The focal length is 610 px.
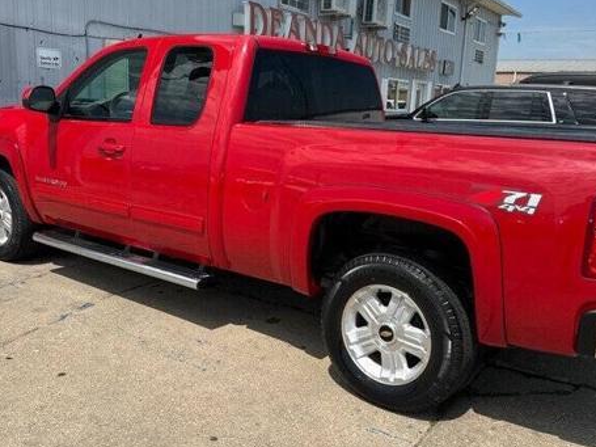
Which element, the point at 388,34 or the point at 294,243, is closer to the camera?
the point at 294,243

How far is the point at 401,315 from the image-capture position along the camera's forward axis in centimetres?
312

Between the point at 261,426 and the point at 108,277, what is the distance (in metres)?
2.70

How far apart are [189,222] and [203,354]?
2.71ft

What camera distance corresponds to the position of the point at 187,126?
3889mm

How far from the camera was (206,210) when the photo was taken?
3.79m

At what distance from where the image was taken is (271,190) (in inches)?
136

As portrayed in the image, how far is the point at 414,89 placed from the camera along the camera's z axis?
67.7 ft

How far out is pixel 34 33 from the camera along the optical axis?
9.54 metres

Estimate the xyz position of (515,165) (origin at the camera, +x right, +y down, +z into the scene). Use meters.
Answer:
(0.95, -0.25, 2.62)

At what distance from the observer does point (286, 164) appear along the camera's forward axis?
3.38 metres

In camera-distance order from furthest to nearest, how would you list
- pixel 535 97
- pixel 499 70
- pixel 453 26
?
pixel 499 70
pixel 453 26
pixel 535 97

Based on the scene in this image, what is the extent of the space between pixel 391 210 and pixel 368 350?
0.81 metres

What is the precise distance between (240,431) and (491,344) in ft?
4.20

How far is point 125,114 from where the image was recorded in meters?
4.34

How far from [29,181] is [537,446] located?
421cm

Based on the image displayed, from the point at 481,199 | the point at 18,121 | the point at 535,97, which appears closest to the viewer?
the point at 481,199

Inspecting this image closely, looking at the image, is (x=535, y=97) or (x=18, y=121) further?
(x=535, y=97)

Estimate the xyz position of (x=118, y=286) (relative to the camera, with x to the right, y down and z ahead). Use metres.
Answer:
(-1.45, 0.51, 5.05)

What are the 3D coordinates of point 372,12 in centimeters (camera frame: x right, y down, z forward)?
(204, -577, 1644)

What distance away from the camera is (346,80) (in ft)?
15.5

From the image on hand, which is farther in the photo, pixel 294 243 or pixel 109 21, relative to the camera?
pixel 109 21

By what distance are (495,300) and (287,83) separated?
6.99ft
